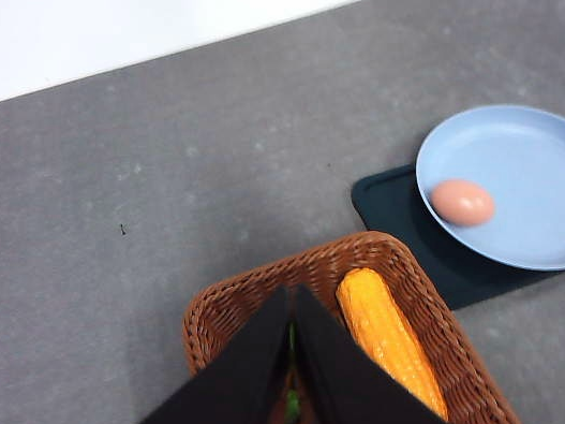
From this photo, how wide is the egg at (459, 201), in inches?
About 2.3 in
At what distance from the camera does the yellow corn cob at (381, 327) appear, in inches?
About 14.9 in
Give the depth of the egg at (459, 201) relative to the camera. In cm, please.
About 47.7 cm
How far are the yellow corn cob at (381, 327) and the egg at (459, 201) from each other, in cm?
About 16.6 cm
